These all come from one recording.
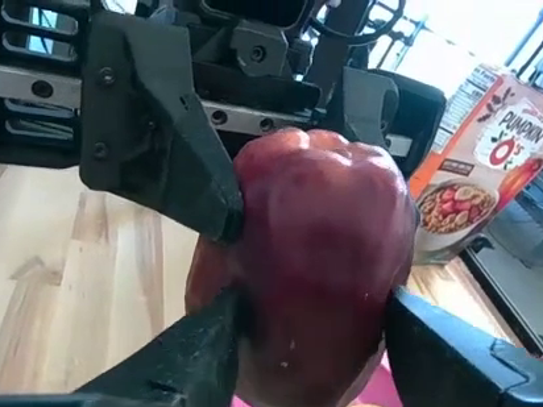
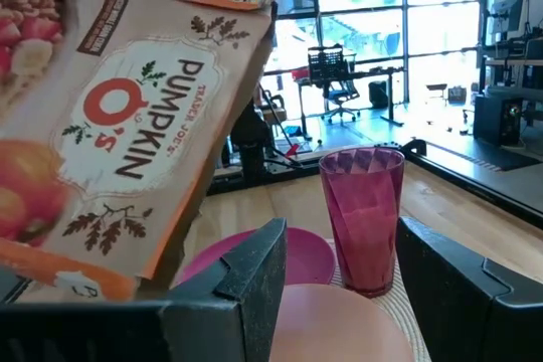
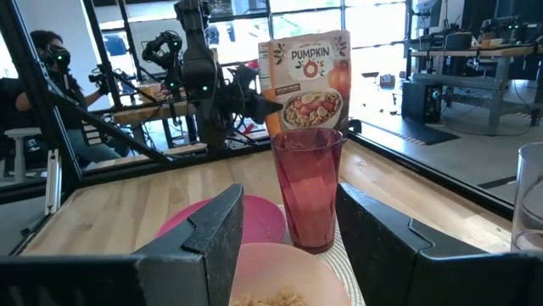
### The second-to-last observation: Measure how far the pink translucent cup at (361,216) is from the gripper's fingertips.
Around 234 millimetres, I'd say.

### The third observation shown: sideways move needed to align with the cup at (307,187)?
Best guess: 32 millimetres to the right.

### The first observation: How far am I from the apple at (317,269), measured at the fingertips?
About 17 millimetres.

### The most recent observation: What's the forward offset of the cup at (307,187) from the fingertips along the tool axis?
Around 203 millimetres forward.

